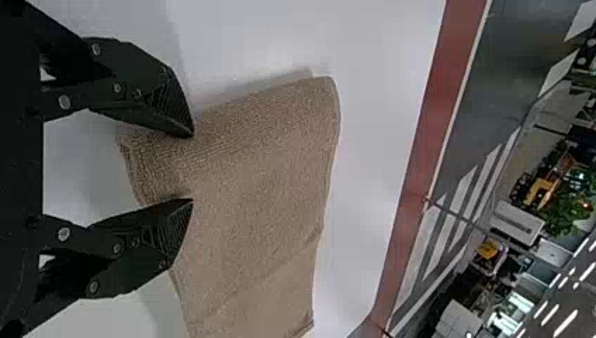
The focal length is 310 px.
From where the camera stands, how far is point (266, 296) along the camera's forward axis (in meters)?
0.365

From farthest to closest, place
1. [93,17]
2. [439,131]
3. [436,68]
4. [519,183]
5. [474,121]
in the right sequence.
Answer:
[519,183]
[474,121]
[439,131]
[436,68]
[93,17]

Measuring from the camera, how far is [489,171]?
525.8 centimetres

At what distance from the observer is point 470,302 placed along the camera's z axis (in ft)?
26.637

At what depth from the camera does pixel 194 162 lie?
216 mm

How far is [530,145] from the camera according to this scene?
22.250ft

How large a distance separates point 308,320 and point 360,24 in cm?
41.8

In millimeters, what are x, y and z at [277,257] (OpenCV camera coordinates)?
(-23, 100, 341)

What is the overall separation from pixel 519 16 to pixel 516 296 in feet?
27.263

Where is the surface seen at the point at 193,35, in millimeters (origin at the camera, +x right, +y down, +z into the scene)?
(-69, -87, 199)

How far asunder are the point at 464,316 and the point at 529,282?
2.530 m

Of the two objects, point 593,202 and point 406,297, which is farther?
point 593,202

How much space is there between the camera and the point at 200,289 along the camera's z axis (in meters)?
0.274

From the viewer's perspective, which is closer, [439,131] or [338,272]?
[338,272]

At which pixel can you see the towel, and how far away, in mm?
(259, 176), 263 mm

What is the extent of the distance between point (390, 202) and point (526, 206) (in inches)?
356.80

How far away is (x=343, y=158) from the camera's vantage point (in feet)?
1.257

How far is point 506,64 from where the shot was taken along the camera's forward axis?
338.3cm
